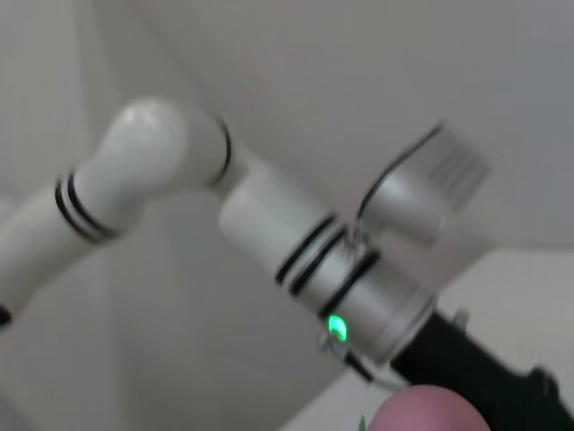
Operator: What is the depth value of the spot at pixel <82, 109>?
(A) 0.79 meters
(B) 1.15 meters
(C) 1.68 meters
Robot: (B) 1.15 meters
Operator: What is the depth value of the spot at pixel <188, 248>?
(A) 1.20 meters
(B) 3.73 meters
(C) 2.11 meters
Robot: (A) 1.20 meters
Operator: What is the depth value of the spot at pixel <75, 97>?
(A) 0.77 meters
(B) 2.48 meters
(C) 1.14 meters
(D) 1.68 meters
Robot: (C) 1.14 meters
Operator: What is the depth value of the spot at pixel <509, 201>?
(A) 1.59 meters
(B) 0.76 meters
Robot: (B) 0.76 meters
Operator: What is the depth value of the spot at pixel <131, 391>?
(A) 0.73 meters
(B) 4.82 meters
(C) 2.57 meters
(D) 1.37 meters
Robot: (D) 1.37 meters
Operator: What is the depth value of the spot at pixel <149, 365>?
(A) 2.10 meters
(B) 0.85 meters
(C) 1.34 meters
Robot: (C) 1.34 meters
Operator: depth of the spot at pixel <496, 233>
(A) 1.41 meters
(B) 0.49 meters
(C) 0.83 meters
(D) 2.40 meters
Robot: (C) 0.83 meters
Operator: In three-dimensional space, how far apart are the spot at pixel <131, 391> and the spot at pixel <149, 365>?
(A) 0.10 meters
(B) 0.15 meters
(C) 0.23 meters
(D) 0.36 meters
Robot: (A) 0.10 meters
